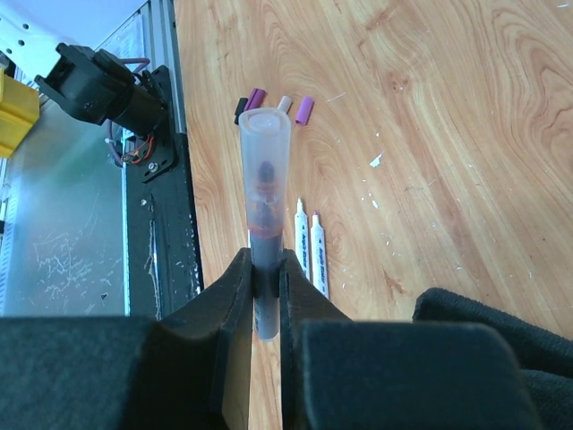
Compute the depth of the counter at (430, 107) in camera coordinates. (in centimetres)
It's about 31.7 centimetres away.
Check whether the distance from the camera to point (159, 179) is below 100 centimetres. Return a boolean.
true
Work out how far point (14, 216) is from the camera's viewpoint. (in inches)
About 28.0 inches from the camera.
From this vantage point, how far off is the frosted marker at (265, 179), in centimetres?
It's about 9.2 centimetres away.
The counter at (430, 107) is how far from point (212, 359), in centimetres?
Approximately 32.4 centimetres.
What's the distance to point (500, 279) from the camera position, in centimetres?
The camera is 25.2 centimetres from point (500, 279).
